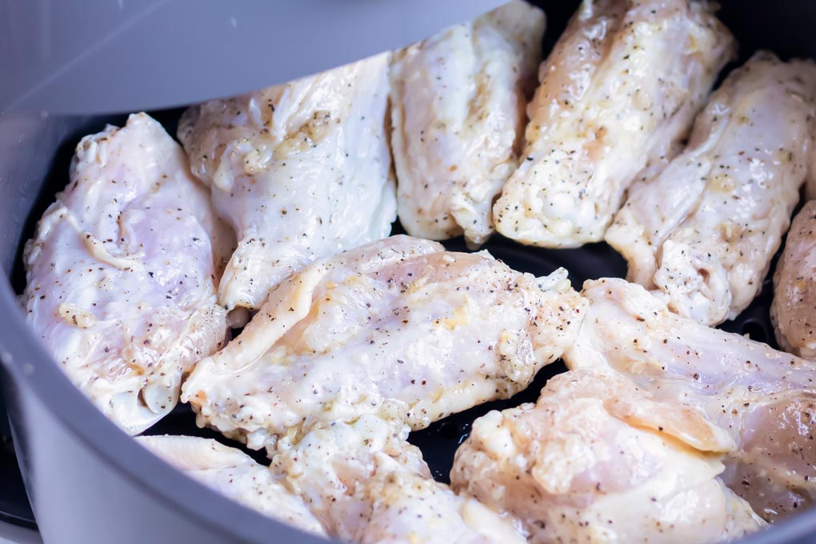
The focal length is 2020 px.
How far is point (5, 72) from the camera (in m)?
0.416
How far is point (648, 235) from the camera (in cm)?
58.1
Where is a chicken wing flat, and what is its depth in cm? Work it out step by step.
Position in the image: (385, 342)
Edges: (183, 390), (580, 298)
Span in pixels = √((580 - 183)² + (390 - 298)²) = 408 px
Physical span ≈ 10.7 cm
Depth = focal length × physical span / span in pixels = 2020 × 10.7 / 408 = 53.0 cm
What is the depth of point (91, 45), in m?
0.405
